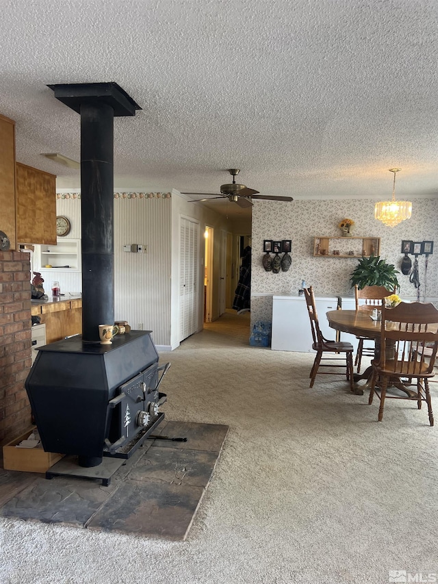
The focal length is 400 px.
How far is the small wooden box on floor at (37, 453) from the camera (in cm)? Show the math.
Edge pixels: (2, 456), (62, 456)
Real size: about 37.1 cm
Size in the image = 62 - 2 = 60 px
Depth = focal length * real size / size in the image = 400 * 37.1 / 60 = 247.3 cm
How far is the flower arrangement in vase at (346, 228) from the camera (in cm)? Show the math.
Edge pixels: (346, 217), (346, 236)
Real size: about 28.7 cm
Size in the image = 236 - 217 = 19 px
Depth = focal length * real size / size in the image = 400 * 28.7 / 19 = 604.2 cm
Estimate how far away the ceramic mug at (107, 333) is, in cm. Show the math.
Edge pixels: (108, 324), (108, 344)
Real size: about 11.9 cm
Size in the image = 344 - 324 = 20 px
Depth = focal length * real size / size in the image = 400 * 11.9 / 20 = 238.0 cm
